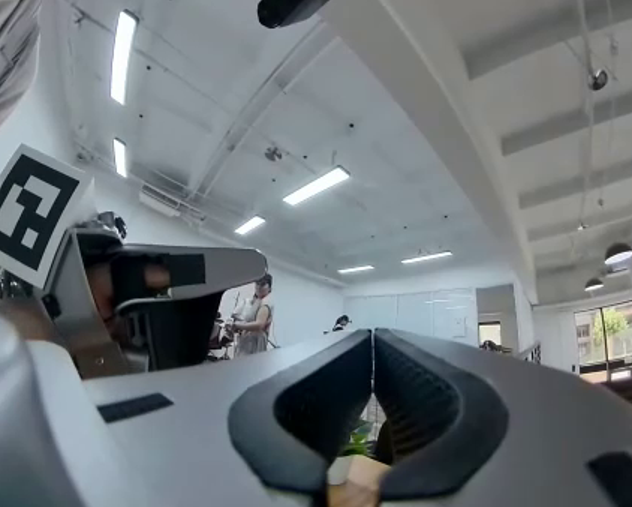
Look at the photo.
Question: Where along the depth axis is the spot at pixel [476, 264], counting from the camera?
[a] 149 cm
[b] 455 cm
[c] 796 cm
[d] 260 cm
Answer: [b] 455 cm

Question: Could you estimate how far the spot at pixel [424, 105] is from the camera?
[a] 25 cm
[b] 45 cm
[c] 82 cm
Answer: [c] 82 cm

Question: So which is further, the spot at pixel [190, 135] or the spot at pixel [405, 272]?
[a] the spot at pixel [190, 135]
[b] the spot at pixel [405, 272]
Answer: [b] the spot at pixel [405, 272]

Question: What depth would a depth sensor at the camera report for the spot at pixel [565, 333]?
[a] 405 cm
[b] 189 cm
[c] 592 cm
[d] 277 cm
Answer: [a] 405 cm

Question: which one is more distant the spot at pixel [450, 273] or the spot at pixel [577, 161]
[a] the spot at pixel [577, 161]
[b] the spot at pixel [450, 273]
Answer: [b] the spot at pixel [450, 273]

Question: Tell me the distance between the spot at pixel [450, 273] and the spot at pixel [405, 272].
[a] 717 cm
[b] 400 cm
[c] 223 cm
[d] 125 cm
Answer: [d] 125 cm

